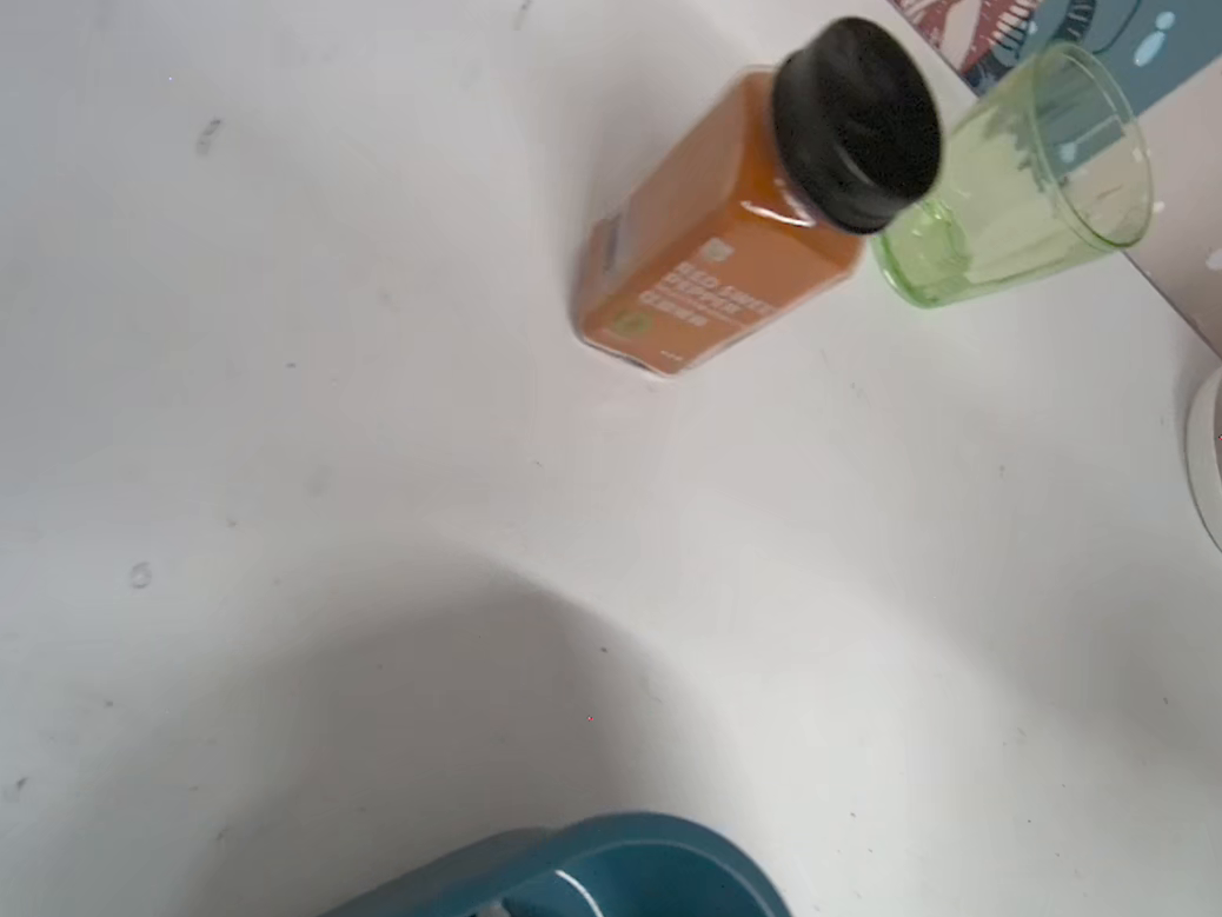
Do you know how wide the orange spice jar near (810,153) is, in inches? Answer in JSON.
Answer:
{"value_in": 2.1}
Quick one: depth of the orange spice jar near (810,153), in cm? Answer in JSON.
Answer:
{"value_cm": 17.8}
